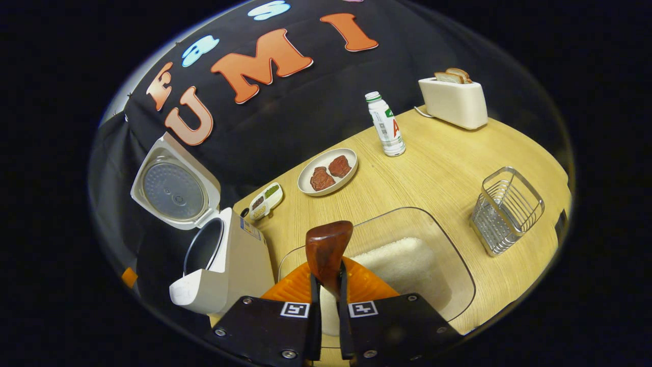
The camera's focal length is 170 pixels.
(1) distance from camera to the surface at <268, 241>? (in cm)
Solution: approximately 45.0cm
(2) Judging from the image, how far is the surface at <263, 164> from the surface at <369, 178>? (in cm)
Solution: approximately 56.2cm
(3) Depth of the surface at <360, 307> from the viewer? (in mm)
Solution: approximately 63mm
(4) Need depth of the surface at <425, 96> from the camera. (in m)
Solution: approximately 0.403m
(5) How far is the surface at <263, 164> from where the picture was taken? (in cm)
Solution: approximately 76.8cm
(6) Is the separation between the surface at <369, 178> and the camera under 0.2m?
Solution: no
